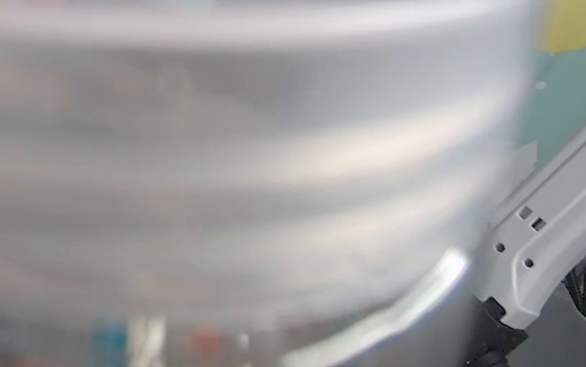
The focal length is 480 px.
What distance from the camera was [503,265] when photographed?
43.6 centimetres

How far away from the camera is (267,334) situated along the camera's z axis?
0.087m

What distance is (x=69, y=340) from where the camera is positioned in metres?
0.063

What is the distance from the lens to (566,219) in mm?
428

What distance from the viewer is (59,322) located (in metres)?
0.064

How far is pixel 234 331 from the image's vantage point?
76 mm

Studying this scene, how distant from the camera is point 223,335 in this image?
0.073m

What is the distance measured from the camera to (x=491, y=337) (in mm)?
447
